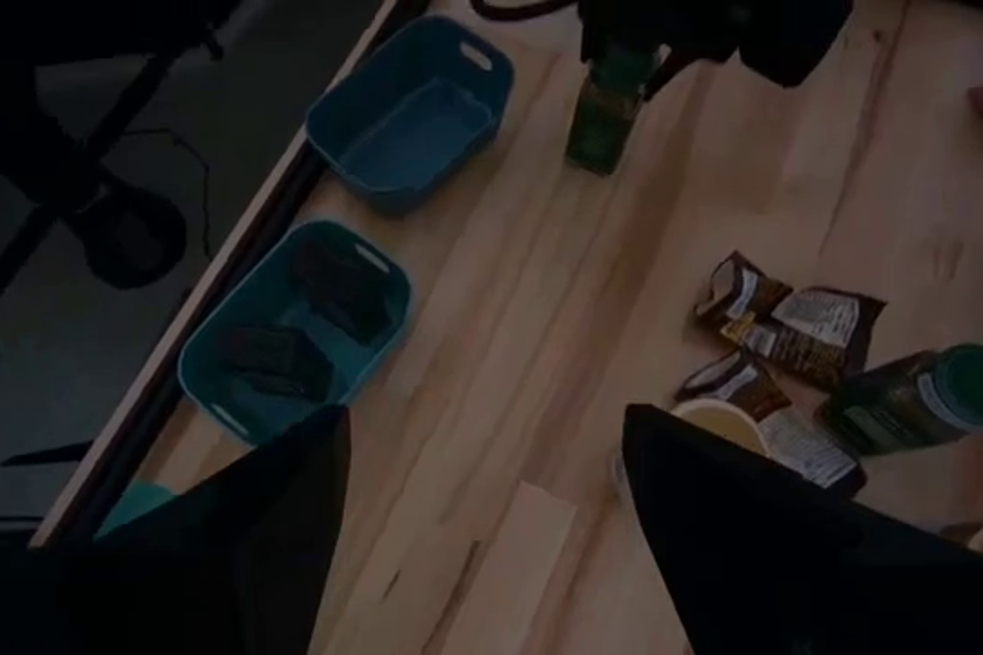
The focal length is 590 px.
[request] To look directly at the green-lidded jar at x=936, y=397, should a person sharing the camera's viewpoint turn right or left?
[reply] Right
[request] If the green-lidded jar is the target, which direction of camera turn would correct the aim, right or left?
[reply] Right
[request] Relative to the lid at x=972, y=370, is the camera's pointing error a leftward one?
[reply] Yes
